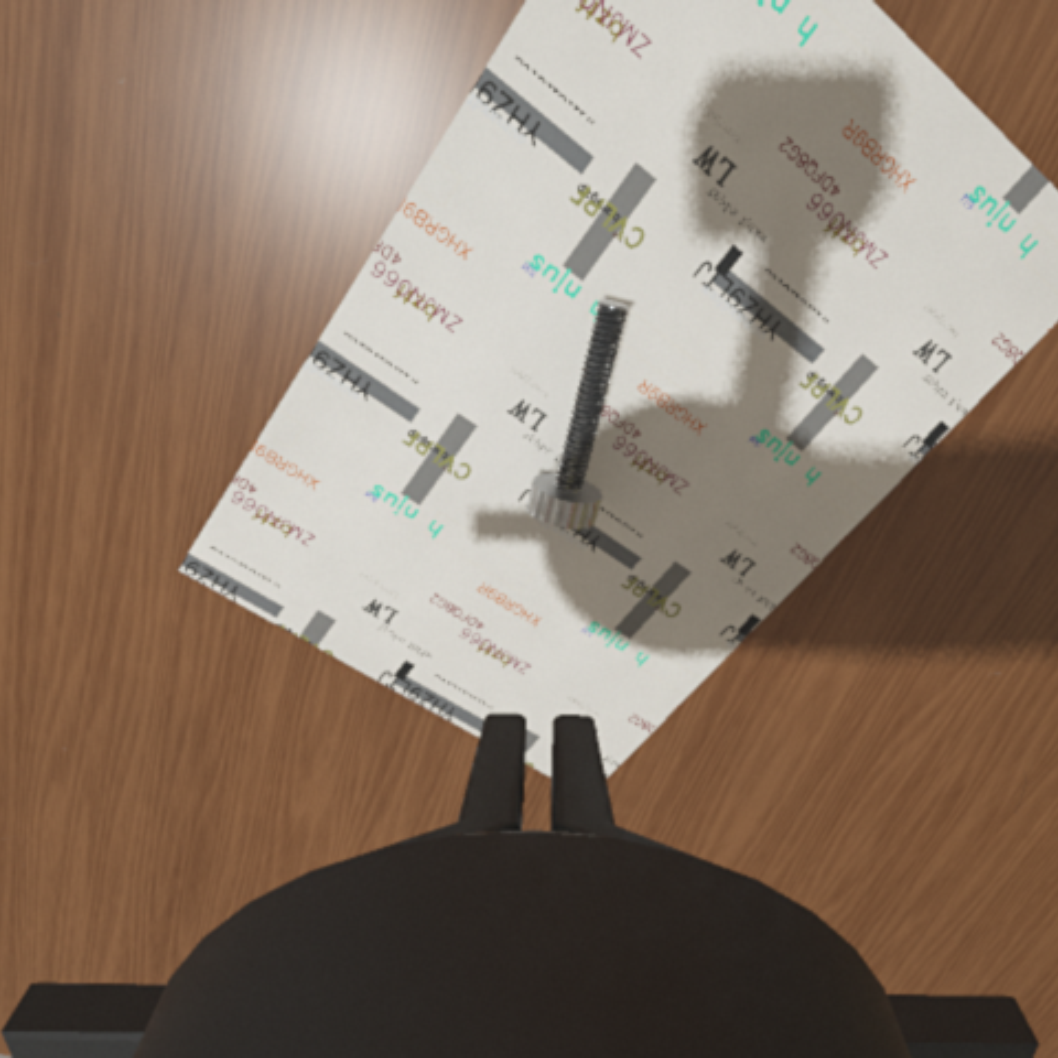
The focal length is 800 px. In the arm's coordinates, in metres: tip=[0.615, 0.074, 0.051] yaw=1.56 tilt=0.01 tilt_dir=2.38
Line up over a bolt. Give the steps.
Bolt: pixel (569, 488)
Going straight down, the gripper lands at: (544, 514)
Error right in the picture: about 0.007 m
Error up in the picture: about 0.006 m
Picture right, in the arm's axes = (cos(yaw), sin(yaw)) = (cos(1.56), sin(1.56)) = (0.011, 1.000)
Picture up, in the arm's axes = (-sin(yaw), cos(yaw)) = (-1.000, 0.011)
Move = error right * picture right + error up * picture up = 0.007 * (0.011, 1.000) + 0.006 * (-1.000, 0.011) = (-0.006, 0.007) m
Target = tip + move = (0.615, 0.074) + (-0.006, 0.007) = (0.609, 0.081) m
Length of the move = sqrt((-0.006)^2 + 0.007^2) = 0.009 m
Already lined up (within 0.02 m)? 0.009 < 0.02, so yes
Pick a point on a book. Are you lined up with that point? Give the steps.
Book: pixel (739, 384)
Going straight down, the gripper lands at: (544, 514)
Error right in the picture: about 0.051 m
Error up in the picture: about 0.032 m
Picture right, in the arm's axes = (cos(yaw), sin(yaw)) = (cos(1.56), sin(1.56)) = (0.011, 1.000)
Picture up, in the arm's axes = (-sin(yaw), cos(yaw)) = (-1.000, 0.011)
Move = error right * picture right + error up * picture up = 0.051 * (0.011, 1.000) + 0.032 * (-1.000, 0.011) = (-0.031, 0.051) m
Target = tip + move = (0.615, 0.074) + (-0.031, 0.051) = (0.584, 0.125) m
Length of the move = sqrt((-0.031)^2 + 0.051^2) = 0.060 m
Lined up (within 0.02 m)? 0.060 >= 0.02, so no
